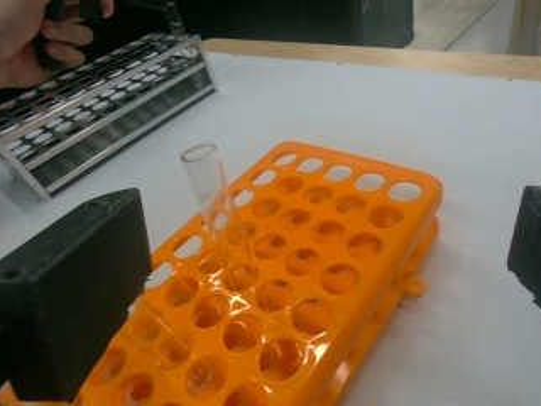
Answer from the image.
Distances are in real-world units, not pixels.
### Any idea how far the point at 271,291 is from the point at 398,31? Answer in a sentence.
The 3D distance between the point at 271,291 and the point at 398,31 comes to 203.8 centimeters.

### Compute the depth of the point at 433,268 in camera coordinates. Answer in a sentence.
The estimated depth of the point at 433,268 from the camera is 21.5 centimeters.

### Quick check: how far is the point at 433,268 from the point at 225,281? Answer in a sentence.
Taking depth into account, the point at 433,268 and the point at 225,281 are 12.4 centimeters apart.

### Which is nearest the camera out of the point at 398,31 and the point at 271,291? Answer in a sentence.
Of the point at 398,31 and the point at 271,291, the lower depth value goes to the point at 271,291.

